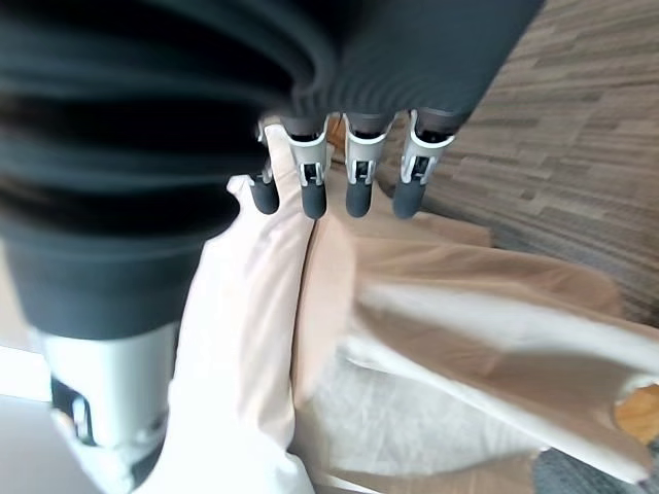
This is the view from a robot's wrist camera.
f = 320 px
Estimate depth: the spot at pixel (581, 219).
0.640 metres.
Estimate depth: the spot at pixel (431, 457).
0.393 metres.
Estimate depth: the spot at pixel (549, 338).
0.363 metres.
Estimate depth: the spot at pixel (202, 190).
0.064 metres.
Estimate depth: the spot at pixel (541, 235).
0.700 metres.
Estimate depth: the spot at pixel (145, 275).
0.064 metres.
